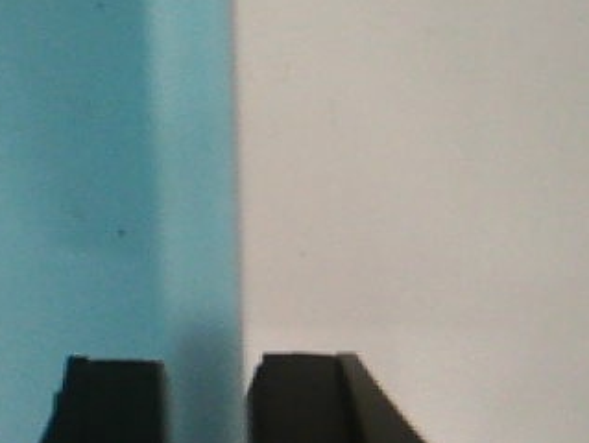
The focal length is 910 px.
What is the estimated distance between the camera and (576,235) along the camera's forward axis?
1.134 ft

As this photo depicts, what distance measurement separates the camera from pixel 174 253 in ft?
0.56

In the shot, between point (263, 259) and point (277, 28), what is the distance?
87mm

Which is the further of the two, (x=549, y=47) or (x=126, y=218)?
(x=549, y=47)

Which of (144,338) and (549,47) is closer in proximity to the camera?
(144,338)

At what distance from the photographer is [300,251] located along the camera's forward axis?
0.34m

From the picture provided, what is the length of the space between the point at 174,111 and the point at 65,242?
0.284 feet

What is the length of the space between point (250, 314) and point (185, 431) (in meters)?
0.25

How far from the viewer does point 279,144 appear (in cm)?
33.9

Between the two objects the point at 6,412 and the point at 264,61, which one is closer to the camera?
the point at 6,412

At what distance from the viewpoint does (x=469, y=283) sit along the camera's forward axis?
13.72 inches

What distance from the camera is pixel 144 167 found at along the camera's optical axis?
20.0cm

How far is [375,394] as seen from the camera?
106mm

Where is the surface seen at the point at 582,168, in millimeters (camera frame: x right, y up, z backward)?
(104, 19, -341)

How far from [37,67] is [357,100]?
167 millimetres

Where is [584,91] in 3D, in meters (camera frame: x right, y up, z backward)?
(0.103, 0.047, -0.335)

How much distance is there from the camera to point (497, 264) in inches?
13.67

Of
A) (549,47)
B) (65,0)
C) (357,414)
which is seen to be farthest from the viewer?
(549,47)

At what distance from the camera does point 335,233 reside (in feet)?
1.13

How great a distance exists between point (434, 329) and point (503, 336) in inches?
0.99

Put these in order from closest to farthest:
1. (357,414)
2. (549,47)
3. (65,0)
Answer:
(357,414), (65,0), (549,47)

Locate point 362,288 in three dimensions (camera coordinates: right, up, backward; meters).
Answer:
(0.025, -0.025, -0.348)

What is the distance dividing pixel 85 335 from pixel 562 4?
0.22 m
